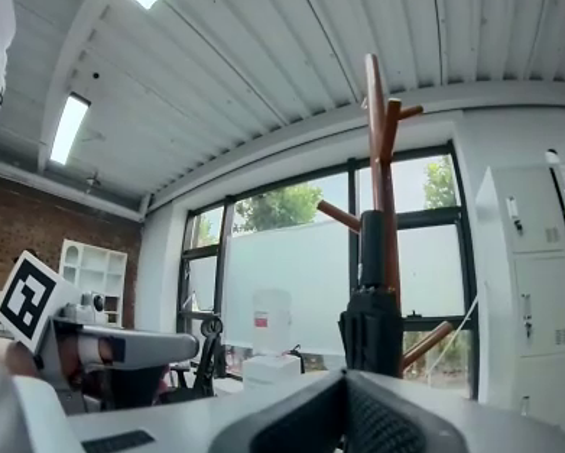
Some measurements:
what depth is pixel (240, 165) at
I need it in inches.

100.9 in

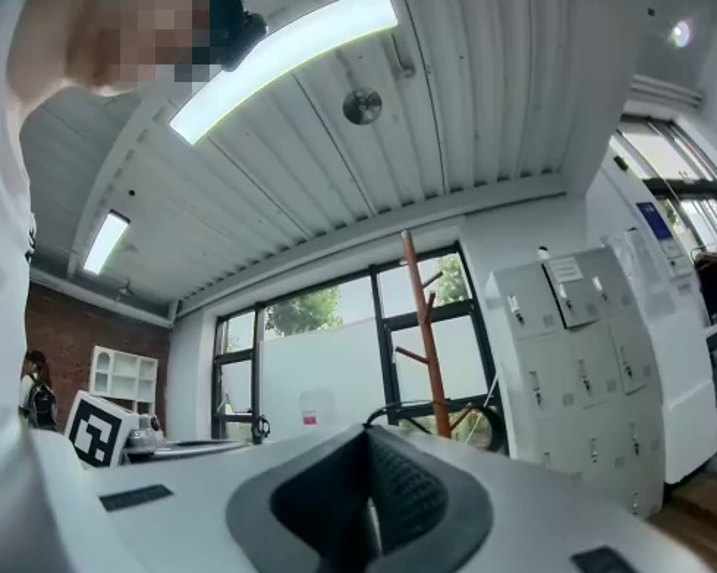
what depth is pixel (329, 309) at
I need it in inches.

99.3 in

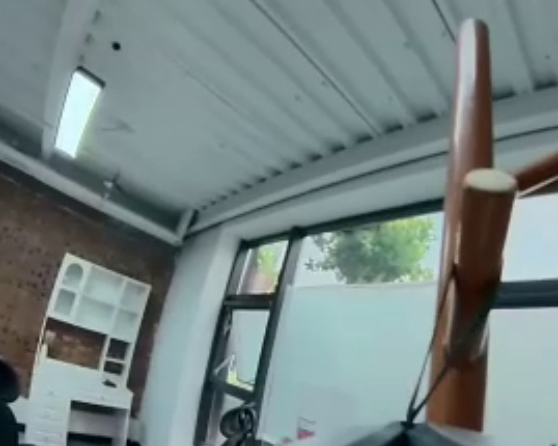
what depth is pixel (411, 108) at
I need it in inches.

69.3 in

